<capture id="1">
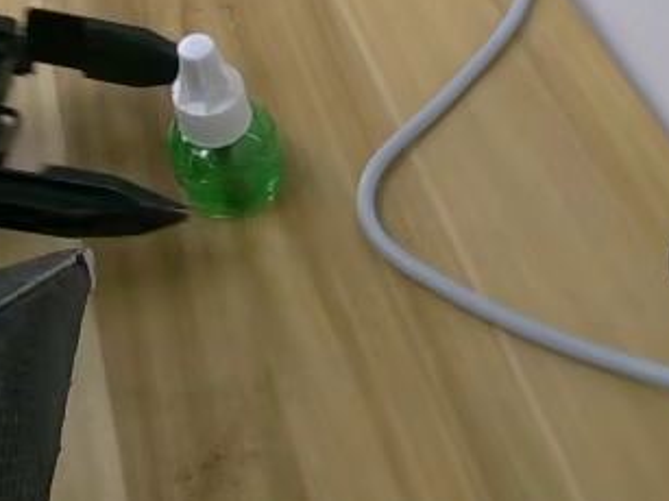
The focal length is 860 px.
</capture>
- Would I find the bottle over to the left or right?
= left
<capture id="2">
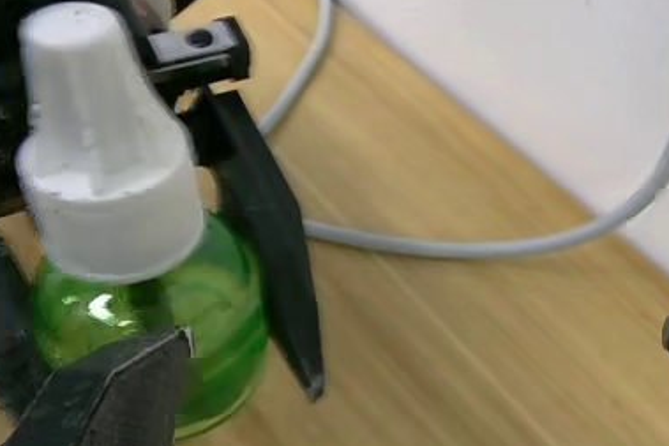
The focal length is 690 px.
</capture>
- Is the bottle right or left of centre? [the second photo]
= left
